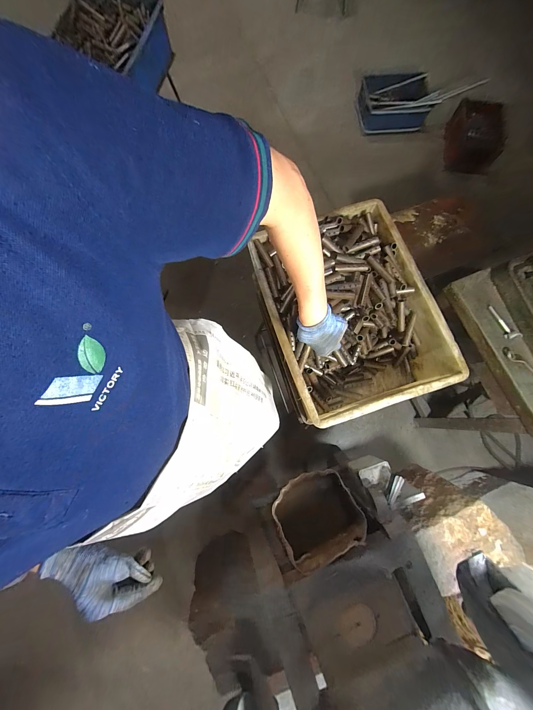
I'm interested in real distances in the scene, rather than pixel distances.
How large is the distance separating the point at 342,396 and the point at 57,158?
2.109 ft

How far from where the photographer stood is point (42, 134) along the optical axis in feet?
0.359

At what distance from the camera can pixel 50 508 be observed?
176 mm

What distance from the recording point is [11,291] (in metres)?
0.123

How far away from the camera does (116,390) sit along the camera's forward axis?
0.602ft

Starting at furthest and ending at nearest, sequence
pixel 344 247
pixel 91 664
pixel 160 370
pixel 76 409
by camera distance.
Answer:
pixel 91 664 > pixel 344 247 > pixel 160 370 > pixel 76 409

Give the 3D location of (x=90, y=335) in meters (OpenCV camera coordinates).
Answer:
(-0.110, -0.012, 0.158)

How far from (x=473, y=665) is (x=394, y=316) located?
551 millimetres

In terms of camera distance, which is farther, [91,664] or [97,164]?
[91,664]

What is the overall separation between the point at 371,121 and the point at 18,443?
2456mm

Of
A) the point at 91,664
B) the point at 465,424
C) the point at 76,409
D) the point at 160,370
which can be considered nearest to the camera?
the point at 76,409

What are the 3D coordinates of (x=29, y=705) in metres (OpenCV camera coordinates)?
(-1.009, 1.492, 1.073)

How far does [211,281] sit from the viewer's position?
4.731 ft

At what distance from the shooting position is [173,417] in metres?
0.257

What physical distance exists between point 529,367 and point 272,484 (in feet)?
3.389

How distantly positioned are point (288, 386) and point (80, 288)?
60.0 centimetres

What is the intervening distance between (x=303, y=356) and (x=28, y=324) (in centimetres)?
47.8

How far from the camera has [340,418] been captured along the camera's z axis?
1.630 ft

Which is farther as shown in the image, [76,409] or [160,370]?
[160,370]

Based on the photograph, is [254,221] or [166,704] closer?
[254,221]

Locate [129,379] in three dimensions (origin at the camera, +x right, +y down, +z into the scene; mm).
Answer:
(-103, 18, 191)

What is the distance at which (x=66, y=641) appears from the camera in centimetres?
124.6

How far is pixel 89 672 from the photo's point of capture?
1.121 metres
